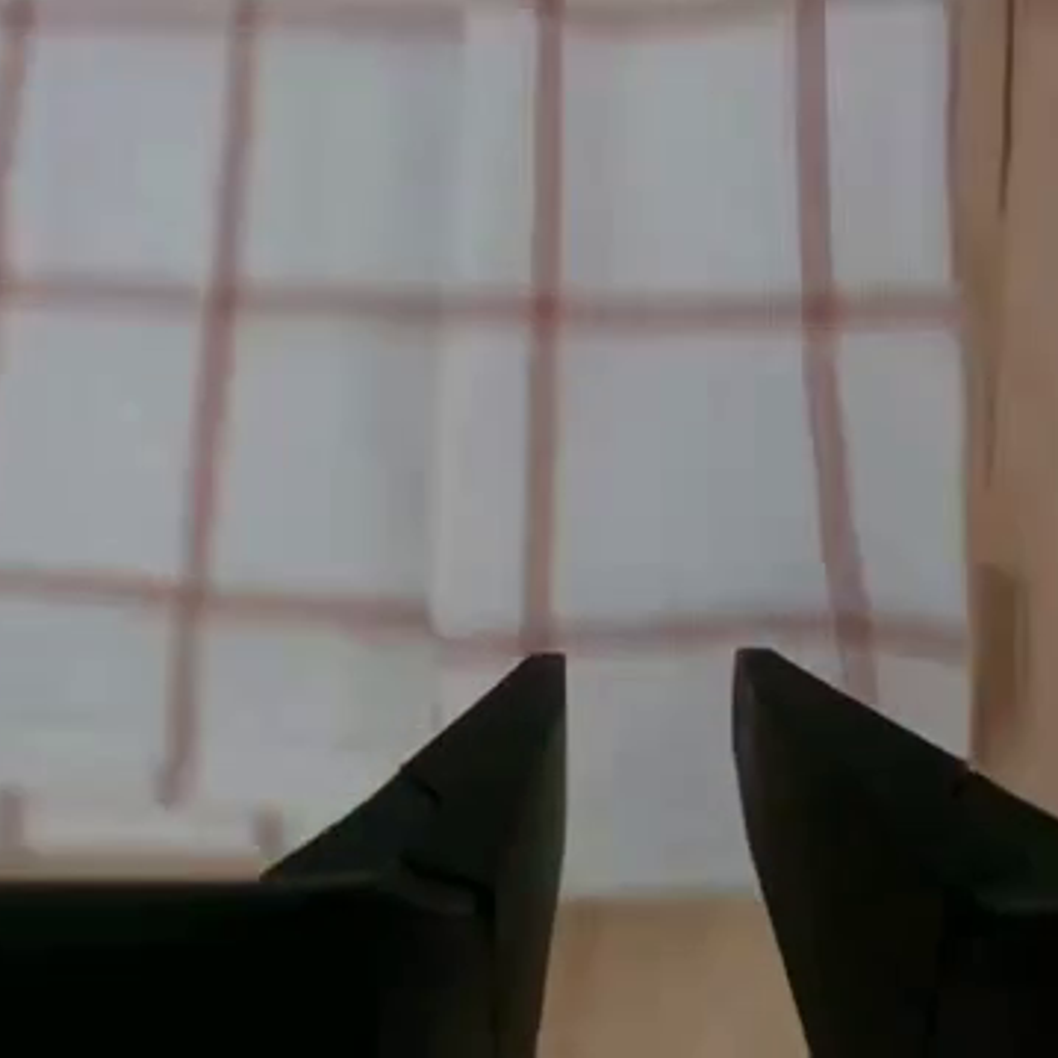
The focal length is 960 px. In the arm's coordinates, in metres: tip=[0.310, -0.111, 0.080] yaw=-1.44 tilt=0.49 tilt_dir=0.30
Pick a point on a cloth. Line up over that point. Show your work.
Cloth: at (372, 334)
Spot straight below the gripper: (663, 688)
Offset right in the picture ≈ -0.060 m
Offset up in the picture ≈ 0.074 m
Picture right, in the arm's axes = (cos(yaw), sin(yaw)) = (cos(-1.44), sin(-1.44)) = (0.130, -0.991)
Picture up, in the arm's axes = (-sin(yaw), cos(yaw)) = (0.991, 0.130)
Move = offset right × picture right + offset up × picture up = -0.060 × (0.130, -0.991) + 0.074 × (0.991, 0.130) = (0.066, 0.069) m
Target = tip + move = (0.310, -0.111) + (0.066, 0.069) = (0.376, -0.042) m
Distance to move = √(0.066² + 0.069²) = 0.095 m
Lined up before moving (within 0.02 m)? 0.095 ≥ 0.02, so no
